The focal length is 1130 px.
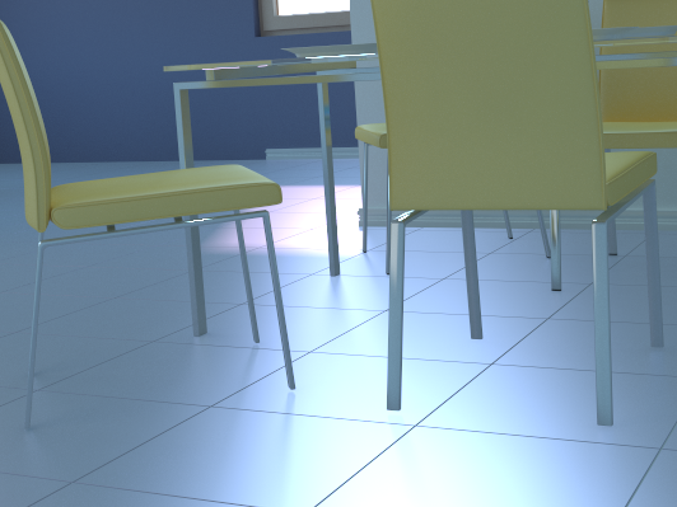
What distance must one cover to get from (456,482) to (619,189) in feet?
1.81

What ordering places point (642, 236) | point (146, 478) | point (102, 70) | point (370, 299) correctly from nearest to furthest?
point (146, 478) < point (370, 299) < point (642, 236) < point (102, 70)

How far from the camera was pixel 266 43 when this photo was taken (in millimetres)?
6445

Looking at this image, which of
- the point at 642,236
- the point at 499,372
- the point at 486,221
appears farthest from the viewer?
the point at 486,221

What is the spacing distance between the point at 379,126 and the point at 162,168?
136 inches

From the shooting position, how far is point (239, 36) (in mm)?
6518

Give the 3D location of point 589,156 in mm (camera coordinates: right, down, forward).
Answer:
(386, -148, 1709)

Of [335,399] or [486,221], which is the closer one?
[335,399]

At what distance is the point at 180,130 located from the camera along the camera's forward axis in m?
2.42

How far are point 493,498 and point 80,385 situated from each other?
0.97m

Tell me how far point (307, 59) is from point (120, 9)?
16.3 feet

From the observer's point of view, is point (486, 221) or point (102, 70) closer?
point (486, 221)

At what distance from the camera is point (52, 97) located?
724 centimetres

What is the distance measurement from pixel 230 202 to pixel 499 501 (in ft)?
2.41

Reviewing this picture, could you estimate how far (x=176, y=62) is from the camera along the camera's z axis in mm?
6757

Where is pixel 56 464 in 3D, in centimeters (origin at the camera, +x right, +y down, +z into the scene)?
(-43, 32, 177)

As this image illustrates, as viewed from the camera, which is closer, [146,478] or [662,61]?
[146,478]

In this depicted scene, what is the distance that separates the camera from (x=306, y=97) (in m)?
6.39

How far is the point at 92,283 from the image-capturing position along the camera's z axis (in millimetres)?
3183

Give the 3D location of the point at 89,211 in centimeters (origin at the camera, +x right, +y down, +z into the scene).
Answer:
(-41, -7, 191)

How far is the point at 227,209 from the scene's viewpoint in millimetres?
1961

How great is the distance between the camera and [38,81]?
23.9 feet

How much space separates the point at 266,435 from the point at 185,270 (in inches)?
59.9
